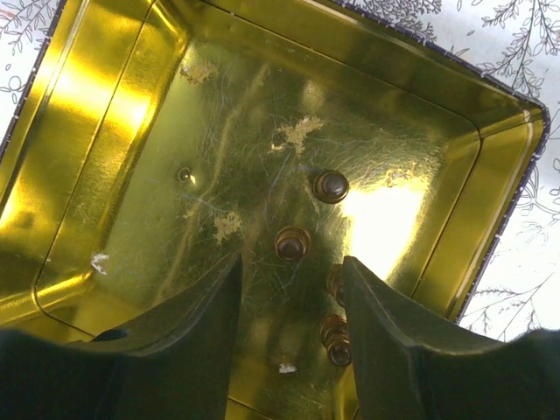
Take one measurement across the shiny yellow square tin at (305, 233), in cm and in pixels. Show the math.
Actual span ≈ 17.1 cm
Opposite edges: (19, 118), (465, 298)
Span in pixels = √((465 - 19)² + (298 - 118)²) = 481 px
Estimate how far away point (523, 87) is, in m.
0.177
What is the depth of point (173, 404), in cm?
6.4
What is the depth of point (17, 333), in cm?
3.3
